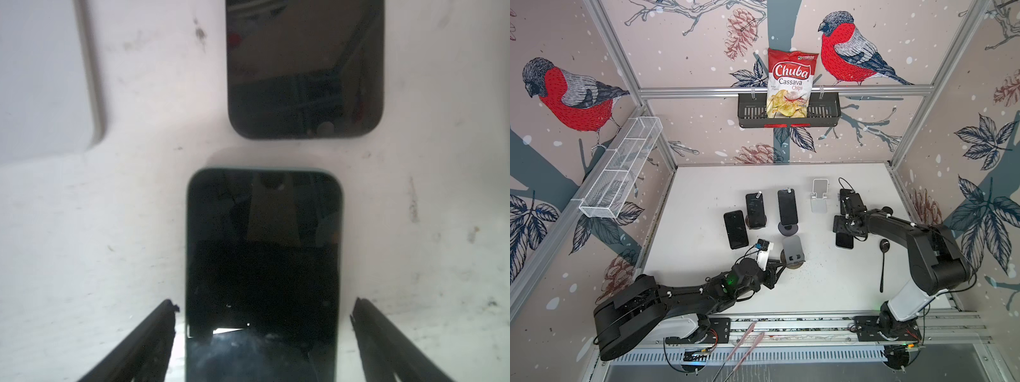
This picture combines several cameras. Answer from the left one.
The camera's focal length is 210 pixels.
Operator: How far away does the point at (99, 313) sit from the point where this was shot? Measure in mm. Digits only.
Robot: 115
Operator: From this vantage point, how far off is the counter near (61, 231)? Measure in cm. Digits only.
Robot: 11.5
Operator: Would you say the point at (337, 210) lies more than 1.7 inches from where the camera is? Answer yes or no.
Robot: yes
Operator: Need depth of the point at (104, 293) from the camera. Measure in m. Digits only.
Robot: 0.115
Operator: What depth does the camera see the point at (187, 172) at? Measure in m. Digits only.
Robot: 0.110
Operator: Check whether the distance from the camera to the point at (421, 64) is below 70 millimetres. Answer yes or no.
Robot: no
